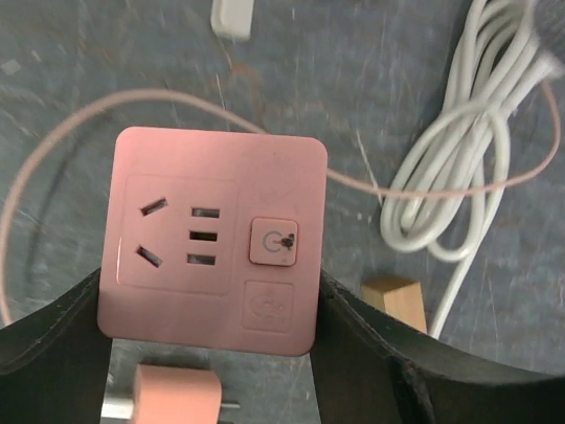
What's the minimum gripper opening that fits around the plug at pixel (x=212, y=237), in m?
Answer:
roughly 0.06m
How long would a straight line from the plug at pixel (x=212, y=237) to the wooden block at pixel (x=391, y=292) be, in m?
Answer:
roughly 0.17m
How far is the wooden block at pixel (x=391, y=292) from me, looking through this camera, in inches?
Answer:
roughly 10in
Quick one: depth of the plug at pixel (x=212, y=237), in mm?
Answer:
roughly 122mm
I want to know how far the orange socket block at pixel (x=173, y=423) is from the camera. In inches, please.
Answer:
roughly 9in
